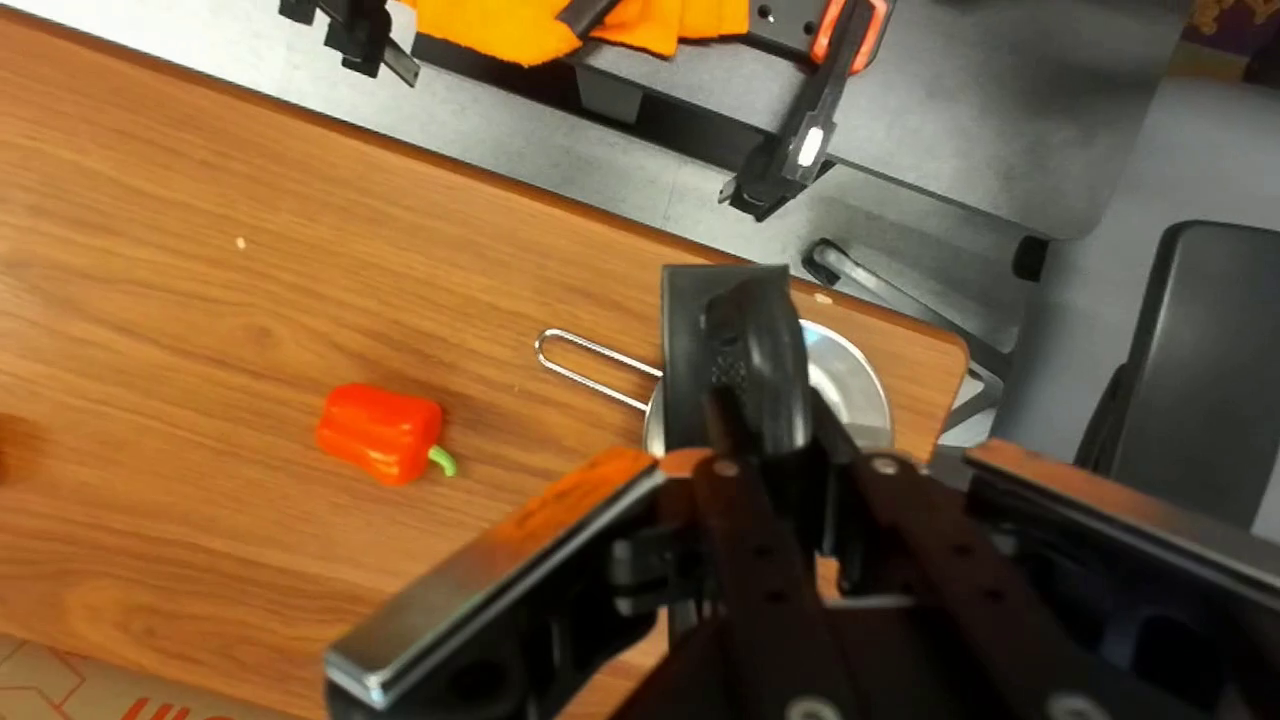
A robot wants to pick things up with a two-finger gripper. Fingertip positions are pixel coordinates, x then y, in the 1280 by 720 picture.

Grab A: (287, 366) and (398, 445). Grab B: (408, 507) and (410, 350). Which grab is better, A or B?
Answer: B

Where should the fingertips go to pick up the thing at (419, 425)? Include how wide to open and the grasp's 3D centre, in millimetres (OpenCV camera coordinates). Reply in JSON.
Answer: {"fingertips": [[377, 492], [418, 360]], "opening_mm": 80, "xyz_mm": [-132, 37, 402]}

